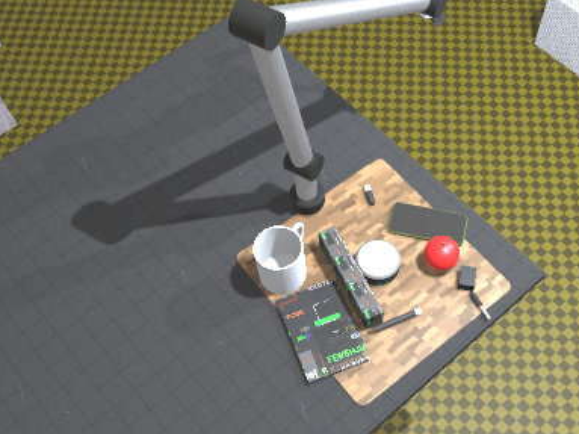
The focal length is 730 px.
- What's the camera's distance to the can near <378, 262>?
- Roughly 1.35 m
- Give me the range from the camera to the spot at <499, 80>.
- Roughly 2.79 m
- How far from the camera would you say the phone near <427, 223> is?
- Roughly 1.42 m
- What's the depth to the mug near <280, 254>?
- Roughly 1.41 m
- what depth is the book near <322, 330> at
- Roughly 1.32 m
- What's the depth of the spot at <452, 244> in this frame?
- Roughly 1.34 m
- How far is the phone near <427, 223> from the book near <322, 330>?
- Roughly 0.30 m
